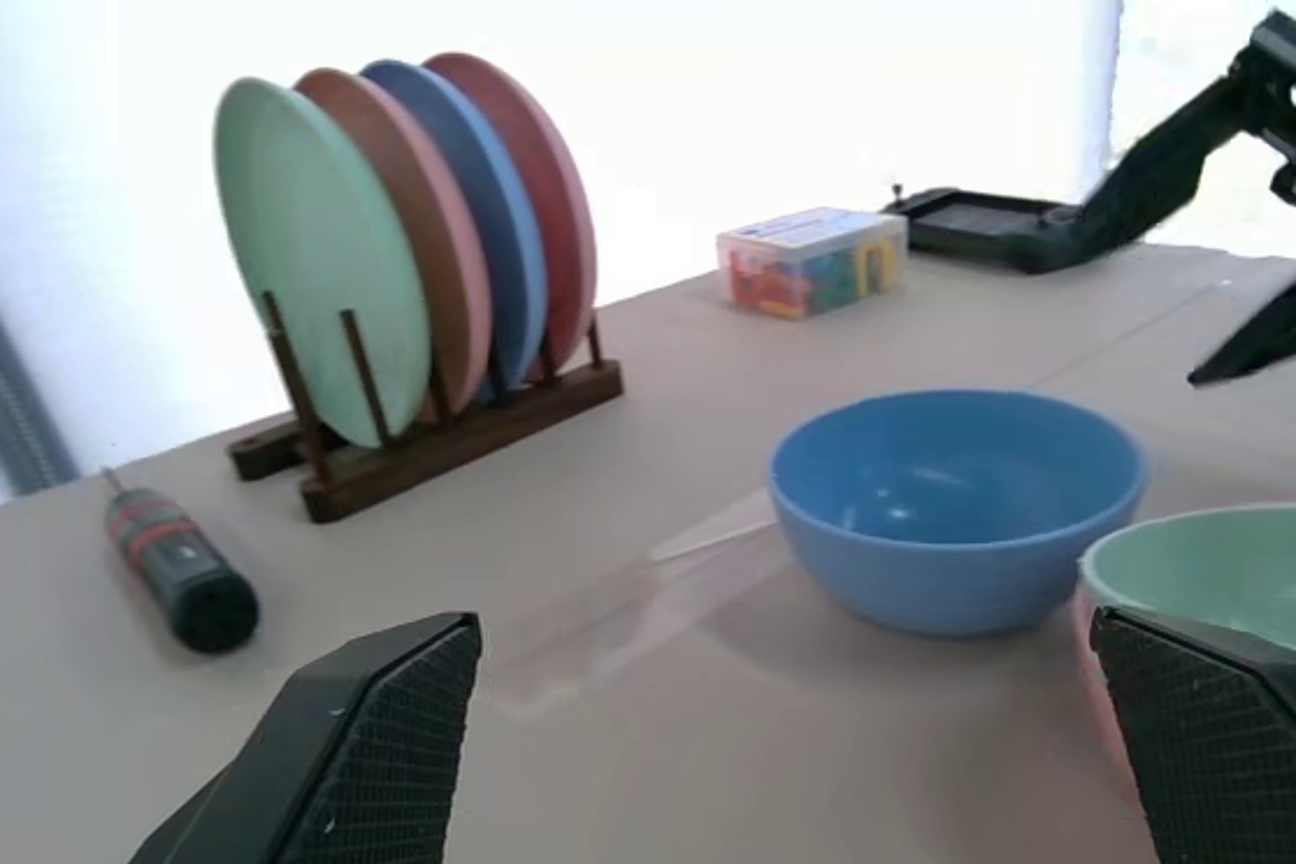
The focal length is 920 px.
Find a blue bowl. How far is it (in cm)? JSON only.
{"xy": [955, 502], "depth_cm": 38.0}
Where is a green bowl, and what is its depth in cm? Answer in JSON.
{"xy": [1280, 593], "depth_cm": 27.7}
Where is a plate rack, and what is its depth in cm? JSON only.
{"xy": [423, 433], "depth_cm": 51.4}
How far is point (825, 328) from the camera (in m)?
0.665
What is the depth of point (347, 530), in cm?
47.9
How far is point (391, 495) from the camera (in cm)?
50.2
